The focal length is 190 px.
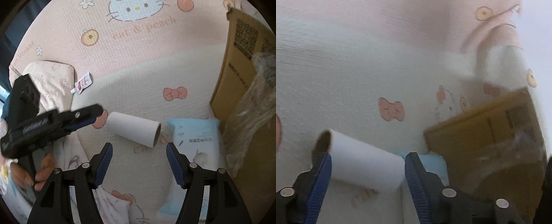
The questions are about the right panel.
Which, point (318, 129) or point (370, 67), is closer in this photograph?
point (318, 129)

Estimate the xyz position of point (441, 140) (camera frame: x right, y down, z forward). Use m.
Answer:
(0.047, 0.047, 0.310)

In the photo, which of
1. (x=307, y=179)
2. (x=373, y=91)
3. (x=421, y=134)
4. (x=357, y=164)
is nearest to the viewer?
(x=307, y=179)

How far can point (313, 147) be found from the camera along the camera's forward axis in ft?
0.545

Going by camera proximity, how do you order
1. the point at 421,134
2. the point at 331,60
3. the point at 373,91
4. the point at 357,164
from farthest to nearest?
the point at 421,134 → the point at 373,91 → the point at 331,60 → the point at 357,164

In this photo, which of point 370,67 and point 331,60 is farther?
point 370,67

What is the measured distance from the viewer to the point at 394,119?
0.281 m

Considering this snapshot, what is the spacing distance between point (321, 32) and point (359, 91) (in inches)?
4.00

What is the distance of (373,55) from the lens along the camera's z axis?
0.291m

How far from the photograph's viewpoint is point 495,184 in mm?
248

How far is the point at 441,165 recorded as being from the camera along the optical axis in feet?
0.836

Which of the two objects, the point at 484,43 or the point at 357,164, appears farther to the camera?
the point at 484,43

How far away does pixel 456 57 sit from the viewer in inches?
22.91

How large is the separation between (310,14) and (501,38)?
1.783ft

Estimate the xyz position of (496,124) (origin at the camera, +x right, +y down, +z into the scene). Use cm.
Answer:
(12.0, 1.8, 25.3)

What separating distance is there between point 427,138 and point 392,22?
0.242m

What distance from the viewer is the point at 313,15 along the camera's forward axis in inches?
8.49

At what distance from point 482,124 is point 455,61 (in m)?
0.357

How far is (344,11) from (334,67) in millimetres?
117

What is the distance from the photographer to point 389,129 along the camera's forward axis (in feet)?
0.868

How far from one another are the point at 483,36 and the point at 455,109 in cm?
28.7

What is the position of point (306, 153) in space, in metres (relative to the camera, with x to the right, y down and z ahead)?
(-0.104, 0.042, 0.158)

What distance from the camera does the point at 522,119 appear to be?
0.229m
